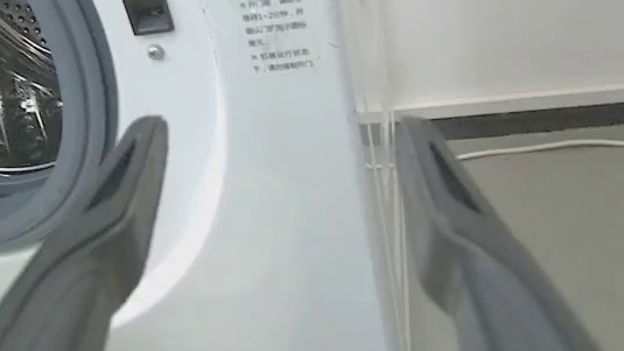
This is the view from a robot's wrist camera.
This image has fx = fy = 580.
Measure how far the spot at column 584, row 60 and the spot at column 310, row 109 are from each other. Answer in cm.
67.2cm

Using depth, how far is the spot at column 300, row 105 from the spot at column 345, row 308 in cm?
15.1cm

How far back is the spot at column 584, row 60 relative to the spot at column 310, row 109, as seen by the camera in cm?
53.6cm

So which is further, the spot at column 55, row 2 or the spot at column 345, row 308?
The spot at column 345, row 308

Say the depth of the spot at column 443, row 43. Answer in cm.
82.9cm

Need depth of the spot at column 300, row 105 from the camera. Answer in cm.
28.3cm

